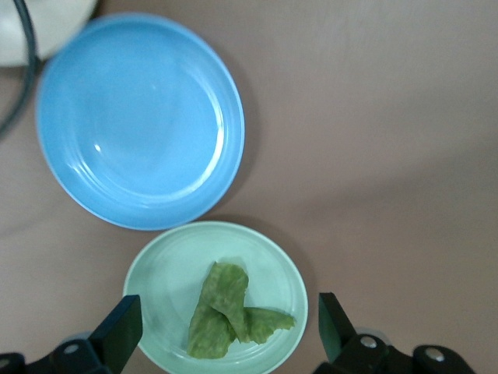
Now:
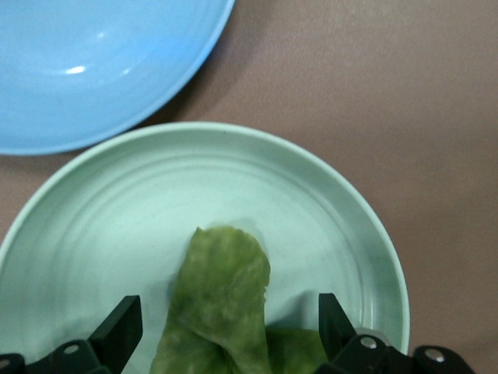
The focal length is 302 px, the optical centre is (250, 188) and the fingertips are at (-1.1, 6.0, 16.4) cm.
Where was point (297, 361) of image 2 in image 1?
[258, 323]
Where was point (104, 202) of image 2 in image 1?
[172, 245]
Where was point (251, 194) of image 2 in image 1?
[241, 246]
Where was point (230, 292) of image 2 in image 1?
[228, 291]
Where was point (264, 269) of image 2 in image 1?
[245, 281]
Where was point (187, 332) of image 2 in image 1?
[208, 306]
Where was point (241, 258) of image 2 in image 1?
[234, 277]
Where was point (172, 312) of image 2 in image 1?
[201, 297]
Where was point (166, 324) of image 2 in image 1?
[199, 302]
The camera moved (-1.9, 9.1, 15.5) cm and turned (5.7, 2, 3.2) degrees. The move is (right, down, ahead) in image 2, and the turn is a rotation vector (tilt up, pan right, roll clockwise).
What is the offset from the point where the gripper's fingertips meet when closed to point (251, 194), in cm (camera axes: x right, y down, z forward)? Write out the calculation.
Match in image 1: (241, 246)
Lens distortion: small
Without the rotation = (241, 246) rotated by (-5.7, -2, -3.2) degrees = (234, 279)
Disparity in y = 279 - 194 = 85 px
Pixels from centre = 279 - 188 = 91 px
Depth = (focal length × move down - pixels from centre × move ahead) / disparity = (302 × 9.1 - 91 × 15.5) / 85 = (2748.2 - 1410.5) / 85 = 1337.7 / 85 = 15.7 cm
Right of the camera = (x - centre x) × depth / focal length = (251 - 250) × 15.7 / 302 = 0.1 cm
Down from the camera = (y - centre y) × depth / focal length = (194 - 188) × 15.7 / 302 = 0.3 cm
From the fingertips = (right, down, depth) - fingertips = (0.1, 0.3, 15.7) - (-1.1, 6.0, 16.4) = (1.2, -5.7, -0.7) cm
Between the fingers? no
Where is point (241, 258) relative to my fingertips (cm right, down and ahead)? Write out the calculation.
Match in image 1: (234, 277)
Lens distortion: small
Without the rotation = (234, 277) rotated by (-5.7, -2, -3.2) degrees = (229, 312)
Disparity in y = 312 - 258 = 54 px
Pixels from centre = 312 - 188 = 124 px
Depth = (focal length × move down - pixels from centre × move ahead) / disparity = (302 × 9.1 - 124 × 15.5) / 54 = (2748.2 - 1922) / 54 = 826.2 / 54 = 15.3 cm
Right of the camera = (x - centre x) × depth / focal length = (241 - 250) × 15.3 / 302 = -0.5 cm
Down from the camera = (y - centre y) × depth / focal length = (258 - 188) × 15.3 / 302 = 3.5 cm
From the fingertips = (right, down, depth) - fingertips = (-0.5, 3.5, 15.3) - (-1.1, 6.0, 16.4) = (0.6, -2.5, -1.1) cm
Between the fingers? no
